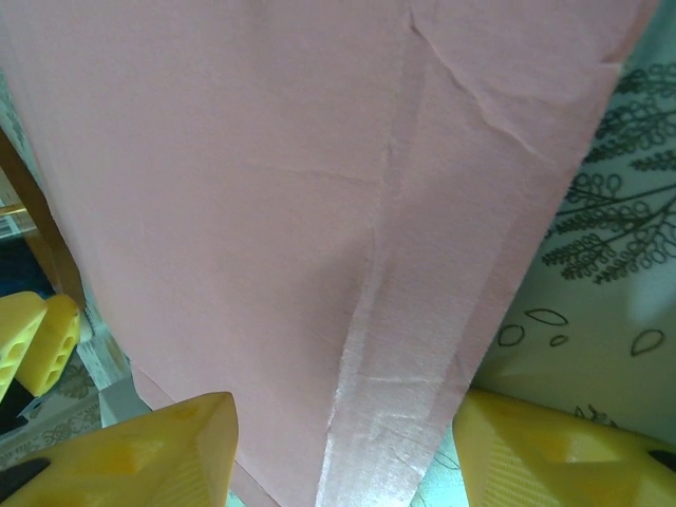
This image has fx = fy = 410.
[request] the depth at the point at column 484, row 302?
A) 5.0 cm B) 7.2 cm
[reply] B
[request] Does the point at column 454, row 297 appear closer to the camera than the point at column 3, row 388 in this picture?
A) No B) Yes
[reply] B
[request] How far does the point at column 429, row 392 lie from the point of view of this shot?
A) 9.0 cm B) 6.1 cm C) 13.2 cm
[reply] A
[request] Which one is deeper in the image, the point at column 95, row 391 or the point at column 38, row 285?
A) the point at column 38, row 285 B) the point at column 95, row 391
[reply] B
